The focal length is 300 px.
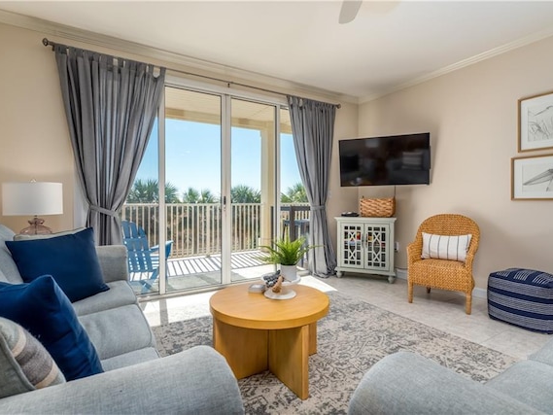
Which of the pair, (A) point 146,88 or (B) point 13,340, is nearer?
(B) point 13,340

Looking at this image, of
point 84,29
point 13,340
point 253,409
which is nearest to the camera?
point 13,340

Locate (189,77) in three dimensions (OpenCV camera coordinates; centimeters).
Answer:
(-98, -146, 332)

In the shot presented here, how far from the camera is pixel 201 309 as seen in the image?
2866mm

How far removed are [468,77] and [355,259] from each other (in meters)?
2.51

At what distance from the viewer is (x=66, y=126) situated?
2.75m

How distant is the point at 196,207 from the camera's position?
11.6 feet

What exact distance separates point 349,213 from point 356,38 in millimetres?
2191

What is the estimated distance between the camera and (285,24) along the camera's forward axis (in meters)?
2.63

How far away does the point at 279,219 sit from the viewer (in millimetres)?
4059

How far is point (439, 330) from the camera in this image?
2374mm

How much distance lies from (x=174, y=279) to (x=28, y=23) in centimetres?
275

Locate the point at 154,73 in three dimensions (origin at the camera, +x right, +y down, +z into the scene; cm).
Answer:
(-129, -141, 312)

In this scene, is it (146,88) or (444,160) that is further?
(444,160)

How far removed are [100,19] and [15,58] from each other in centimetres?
80

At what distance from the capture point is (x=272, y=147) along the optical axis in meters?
4.02

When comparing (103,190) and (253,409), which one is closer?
(253,409)

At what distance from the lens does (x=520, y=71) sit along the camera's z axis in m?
2.90

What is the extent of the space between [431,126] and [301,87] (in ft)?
5.74

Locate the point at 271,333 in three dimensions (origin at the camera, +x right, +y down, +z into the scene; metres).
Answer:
(-0.03, 0.78, 1.82)

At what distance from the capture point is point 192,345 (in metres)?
2.12

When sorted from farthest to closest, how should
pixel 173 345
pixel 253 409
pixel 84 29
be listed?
1. pixel 84 29
2. pixel 173 345
3. pixel 253 409

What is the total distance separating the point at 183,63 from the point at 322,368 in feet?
10.7
